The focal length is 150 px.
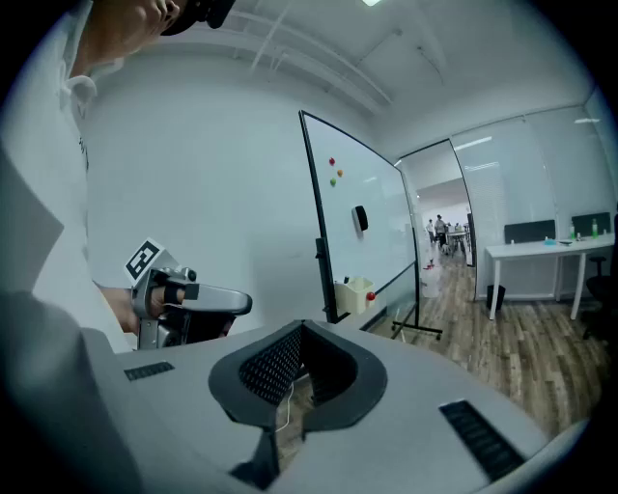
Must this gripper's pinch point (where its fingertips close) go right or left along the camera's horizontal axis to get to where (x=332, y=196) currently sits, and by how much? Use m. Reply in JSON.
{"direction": "right", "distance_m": 0.104}

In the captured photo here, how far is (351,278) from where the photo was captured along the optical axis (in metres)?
0.583

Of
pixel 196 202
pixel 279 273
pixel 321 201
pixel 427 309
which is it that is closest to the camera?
pixel 321 201

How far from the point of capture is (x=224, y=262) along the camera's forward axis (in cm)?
85.3

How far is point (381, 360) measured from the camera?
0.056m

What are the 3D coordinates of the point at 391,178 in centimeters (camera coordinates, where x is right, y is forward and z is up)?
(65.9, 100.5, 52.5)

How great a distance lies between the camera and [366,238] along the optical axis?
68.2cm

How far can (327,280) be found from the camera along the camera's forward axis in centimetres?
51.0

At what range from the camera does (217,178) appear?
0.848 meters

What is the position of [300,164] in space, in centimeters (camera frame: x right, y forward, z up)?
(-6.9, 123.9, 74.3)

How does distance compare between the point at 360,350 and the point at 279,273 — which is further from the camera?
the point at 279,273

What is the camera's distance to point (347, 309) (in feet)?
1.596

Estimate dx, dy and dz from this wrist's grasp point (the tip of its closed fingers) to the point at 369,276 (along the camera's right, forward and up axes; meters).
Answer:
(0.307, 0.571, -0.101)

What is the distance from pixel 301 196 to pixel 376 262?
832mm

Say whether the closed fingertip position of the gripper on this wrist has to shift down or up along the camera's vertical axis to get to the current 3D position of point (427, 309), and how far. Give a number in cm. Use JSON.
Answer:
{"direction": "down", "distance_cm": 83.9}

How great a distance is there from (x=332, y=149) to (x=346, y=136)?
20.1cm

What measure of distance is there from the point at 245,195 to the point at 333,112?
1.811 metres

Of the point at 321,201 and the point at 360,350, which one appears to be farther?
the point at 321,201

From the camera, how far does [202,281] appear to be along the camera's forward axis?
76.8cm

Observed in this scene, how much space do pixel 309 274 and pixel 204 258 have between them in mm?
792

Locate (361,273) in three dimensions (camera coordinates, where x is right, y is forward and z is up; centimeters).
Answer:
(24.3, 63.6, -13.0)

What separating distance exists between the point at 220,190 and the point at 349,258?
906 millimetres

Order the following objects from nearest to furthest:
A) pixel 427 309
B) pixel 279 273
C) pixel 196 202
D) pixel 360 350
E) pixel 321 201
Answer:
pixel 360 350, pixel 321 201, pixel 196 202, pixel 279 273, pixel 427 309

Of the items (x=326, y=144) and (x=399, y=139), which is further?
(x=399, y=139)

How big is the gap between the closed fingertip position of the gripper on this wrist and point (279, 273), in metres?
0.989

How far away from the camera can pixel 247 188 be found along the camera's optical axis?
0.969 m

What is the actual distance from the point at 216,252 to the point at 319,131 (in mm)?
879
